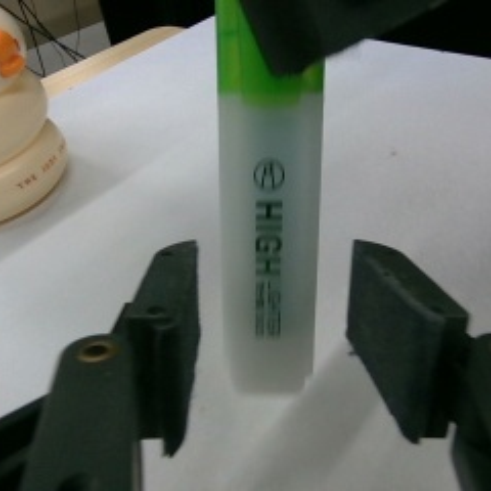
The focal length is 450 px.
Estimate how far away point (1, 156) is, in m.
0.23
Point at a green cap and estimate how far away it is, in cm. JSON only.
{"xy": [246, 78], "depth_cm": 9.7}
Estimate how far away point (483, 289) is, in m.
0.19
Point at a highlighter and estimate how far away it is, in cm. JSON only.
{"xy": [271, 107], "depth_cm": 9.9}
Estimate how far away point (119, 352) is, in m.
0.07
